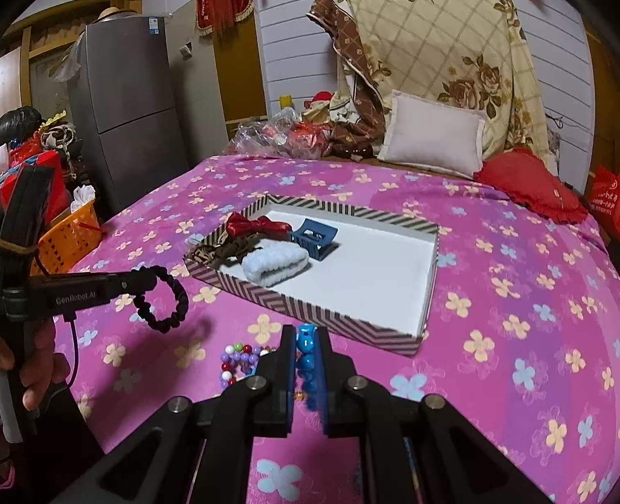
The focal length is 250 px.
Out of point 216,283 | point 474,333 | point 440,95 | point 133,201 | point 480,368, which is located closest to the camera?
point 480,368

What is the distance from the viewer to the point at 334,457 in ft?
0.500

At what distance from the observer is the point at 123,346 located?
0.249m

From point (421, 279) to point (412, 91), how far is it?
3.202 ft

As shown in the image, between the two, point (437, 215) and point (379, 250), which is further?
point (437, 215)

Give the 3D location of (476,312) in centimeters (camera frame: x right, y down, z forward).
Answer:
(21.0, 7.2, 25.9)

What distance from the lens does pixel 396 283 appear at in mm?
313

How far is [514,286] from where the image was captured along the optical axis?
0.929 feet

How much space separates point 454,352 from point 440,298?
0.268 ft

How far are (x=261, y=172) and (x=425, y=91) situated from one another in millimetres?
795

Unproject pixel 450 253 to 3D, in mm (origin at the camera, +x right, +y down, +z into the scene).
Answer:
(227, -1, 361)

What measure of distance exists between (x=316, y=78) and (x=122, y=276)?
1.297 metres

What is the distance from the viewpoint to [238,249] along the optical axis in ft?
1.164

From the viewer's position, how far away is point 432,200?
1.665 feet

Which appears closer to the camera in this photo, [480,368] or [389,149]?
[480,368]

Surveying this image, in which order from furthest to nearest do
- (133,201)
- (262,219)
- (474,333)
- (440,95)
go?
1. (133,201)
2. (440,95)
3. (262,219)
4. (474,333)

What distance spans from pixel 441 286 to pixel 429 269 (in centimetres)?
3.3

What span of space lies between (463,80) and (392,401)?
1.167m

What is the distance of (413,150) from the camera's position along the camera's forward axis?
0.834m

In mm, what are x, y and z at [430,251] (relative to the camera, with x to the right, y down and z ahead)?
(188, -3, 362)

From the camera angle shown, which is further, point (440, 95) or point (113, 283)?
point (440, 95)

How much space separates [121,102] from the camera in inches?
34.56

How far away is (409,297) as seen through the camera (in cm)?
29.2
